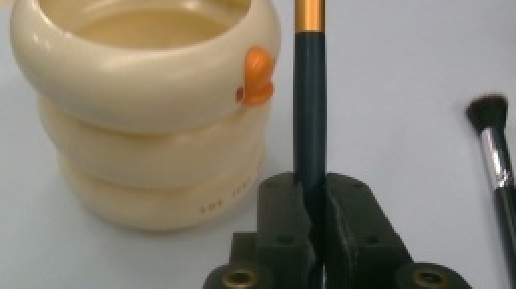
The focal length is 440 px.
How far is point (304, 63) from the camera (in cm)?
8.6
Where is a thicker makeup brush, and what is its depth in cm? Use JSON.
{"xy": [488, 107], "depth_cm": 27.8}
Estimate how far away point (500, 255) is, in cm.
22.7
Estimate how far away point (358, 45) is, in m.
0.330
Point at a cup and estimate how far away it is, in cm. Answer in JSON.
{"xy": [145, 27], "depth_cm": 20.7}
